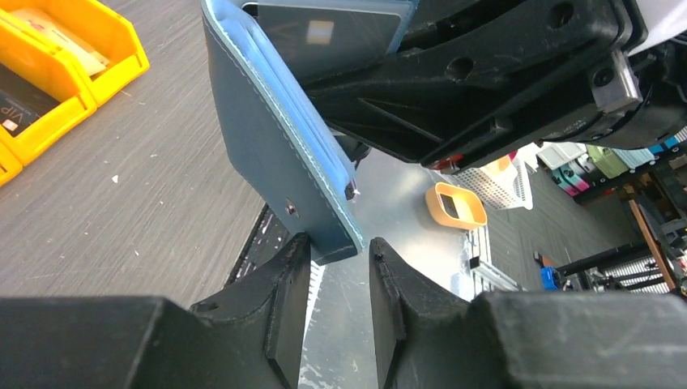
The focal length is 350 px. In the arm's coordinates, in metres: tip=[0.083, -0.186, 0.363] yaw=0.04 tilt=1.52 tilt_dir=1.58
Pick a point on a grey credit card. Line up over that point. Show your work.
Grey credit card: at (327, 40)
Spot straight below the gripper: (155, 370)
Gap right in the image: about -0.038 m, ignoring height (the point only appears right of the landing spot because of the viewpoint)
Gap up in the image: about 0.049 m
Image right, in the arm's axes = (cos(yaw), sin(yaw)) = (cos(0.04), sin(0.04)) = (0.999, 0.040)
Image up, in the arm's axes = (-sin(yaw), cos(yaw)) = (-0.040, 0.999)
Move = gap right * image right + gap up * image up = -0.038 * (0.999, 0.040) + 0.049 * (-0.040, 0.999) = (-0.040, 0.047) m
Goal = tip + move = (0.083, -0.186) + (-0.040, 0.047) = (0.043, -0.139) m
Distance to move = sqrt((-0.040)^2 + 0.047^2) = 0.062 m
Lined up before moving (within 0.02 m)? 0.062 >= 0.02, so no
